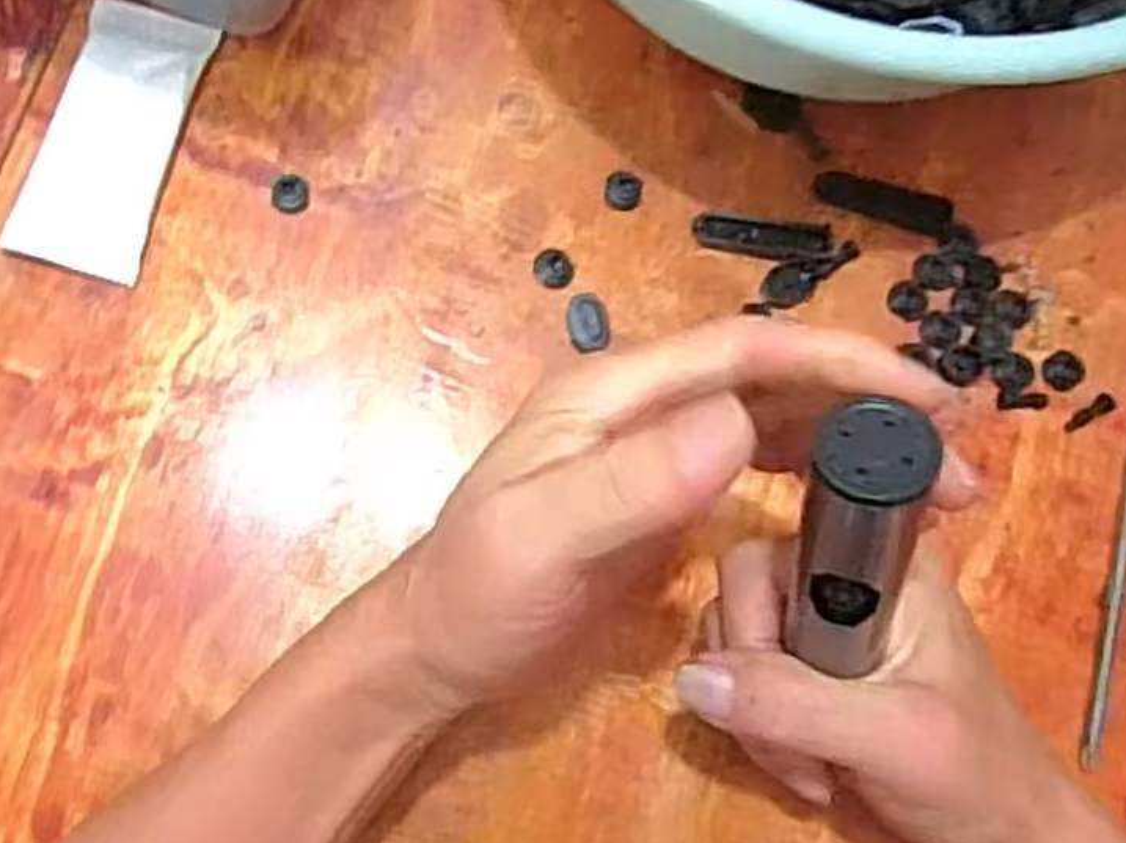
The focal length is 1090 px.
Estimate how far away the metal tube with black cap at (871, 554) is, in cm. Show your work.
Edge pixels: (887, 397), (830, 678)
Physical span ≈ 6.7 cm
Span in pixels = √((887 − 830)² + (678 − 397)²) = 287 px
Depth = focal length × physical span ÷ span in pixels = 1090 × 6.7 ÷ 287 = 25.4 cm
